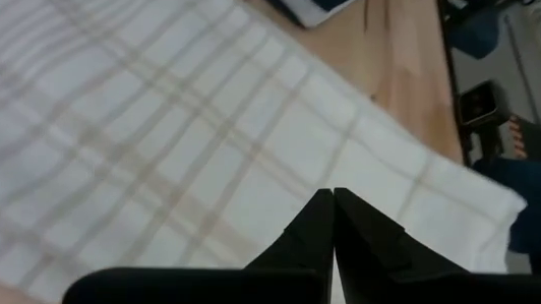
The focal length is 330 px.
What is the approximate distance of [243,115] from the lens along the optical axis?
0.855 ft

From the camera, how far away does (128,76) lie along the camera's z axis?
231mm

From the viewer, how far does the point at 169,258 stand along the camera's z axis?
19.9cm

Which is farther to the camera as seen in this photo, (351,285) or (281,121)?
(281,121)

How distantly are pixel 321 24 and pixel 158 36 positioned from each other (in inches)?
6.97

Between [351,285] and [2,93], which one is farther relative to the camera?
[2,93]

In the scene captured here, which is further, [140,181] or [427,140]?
[427,140]

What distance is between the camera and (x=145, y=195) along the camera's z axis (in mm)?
207

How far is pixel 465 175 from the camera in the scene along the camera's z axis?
1.123ft

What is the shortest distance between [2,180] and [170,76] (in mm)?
116

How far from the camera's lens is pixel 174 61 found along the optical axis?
25.2cm

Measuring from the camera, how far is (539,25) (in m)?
2.461

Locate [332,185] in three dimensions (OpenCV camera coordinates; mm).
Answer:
(52, 28, 271)

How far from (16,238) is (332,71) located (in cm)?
27.2

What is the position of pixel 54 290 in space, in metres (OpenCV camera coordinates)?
(-0.108, 0.069, 0.172)

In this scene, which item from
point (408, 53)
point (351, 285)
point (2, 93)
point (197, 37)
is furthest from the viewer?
point (408, 53)

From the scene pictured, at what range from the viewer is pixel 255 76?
281mm

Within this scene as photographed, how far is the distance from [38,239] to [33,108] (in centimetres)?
7.6

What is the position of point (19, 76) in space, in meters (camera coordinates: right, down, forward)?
(-0.147, -0.044, 0.201)

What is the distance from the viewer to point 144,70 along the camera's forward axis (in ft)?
0.780

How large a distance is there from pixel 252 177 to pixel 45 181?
124mm

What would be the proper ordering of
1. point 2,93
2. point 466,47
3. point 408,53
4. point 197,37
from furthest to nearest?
point 466,47, point 408,53, point 197,37, point 2,93

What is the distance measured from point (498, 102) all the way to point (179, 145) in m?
0.341
